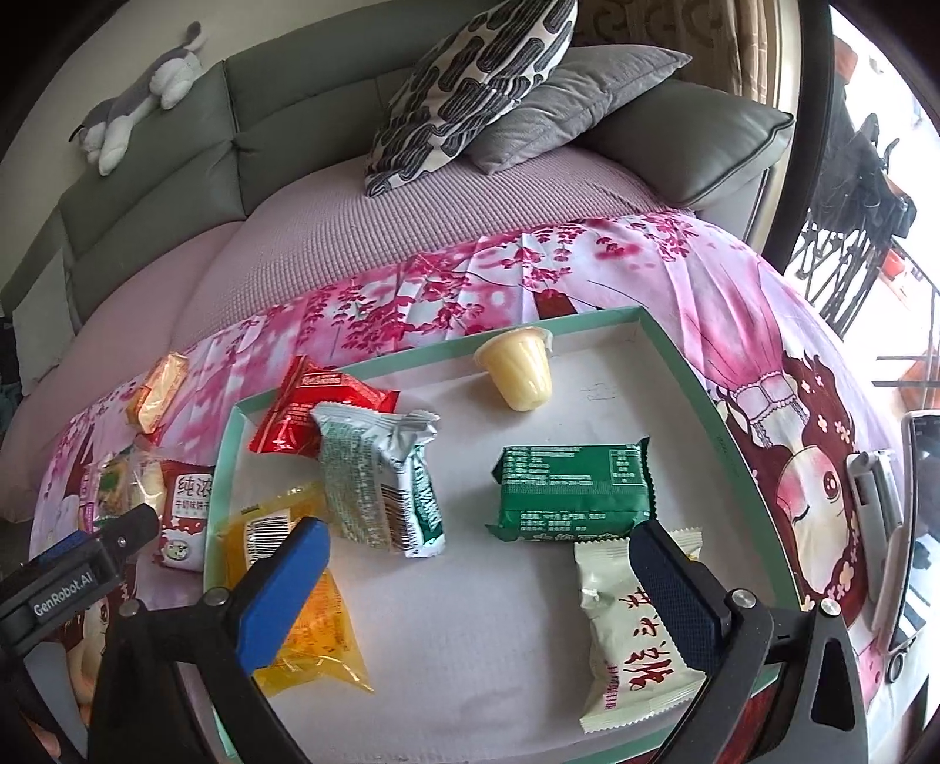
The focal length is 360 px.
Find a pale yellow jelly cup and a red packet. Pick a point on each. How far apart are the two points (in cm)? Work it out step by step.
Pale yellow jelly cup: at (519, 371), depth ≈ 19.8 cm
Red packet: at (305, 411), depth ≈ 17.1 cm
Offset in the image plane ≈ 11.4 cm
Depth offset = 19.8 − 17.1 = 2.7 cm
Total distance = √(offset in the image plane² + depth offset²) = √(11.4² + 2.7²) = 11.7 cm
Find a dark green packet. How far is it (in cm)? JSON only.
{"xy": [572, 492], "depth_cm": 15.6}
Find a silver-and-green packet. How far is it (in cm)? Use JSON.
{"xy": [383, 482], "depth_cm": 14.5}
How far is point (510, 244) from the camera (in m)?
0.32
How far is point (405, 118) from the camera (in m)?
0.37
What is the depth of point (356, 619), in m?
0.16
